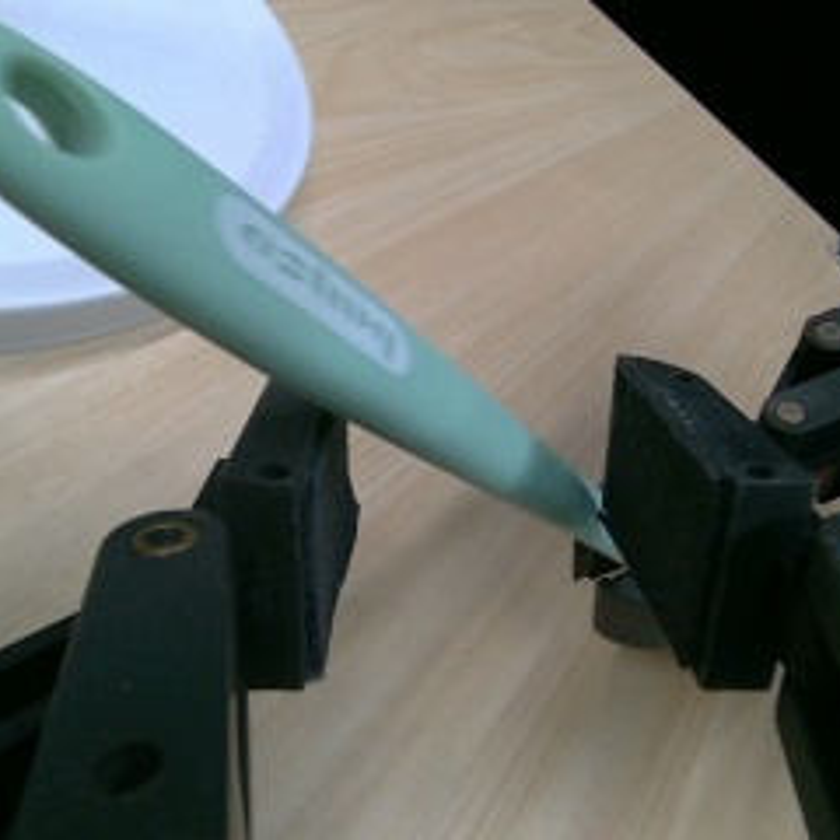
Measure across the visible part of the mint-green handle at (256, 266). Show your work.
Physical span ~ 1.3 cm
Endpoints: (207, 335), (285, 227)
Span in the image = sqrt((285 - 207)**2 + (335 - 227)**2) = 133 px
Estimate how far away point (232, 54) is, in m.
0.220
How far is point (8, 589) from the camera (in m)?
0.123
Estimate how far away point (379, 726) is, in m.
0.141
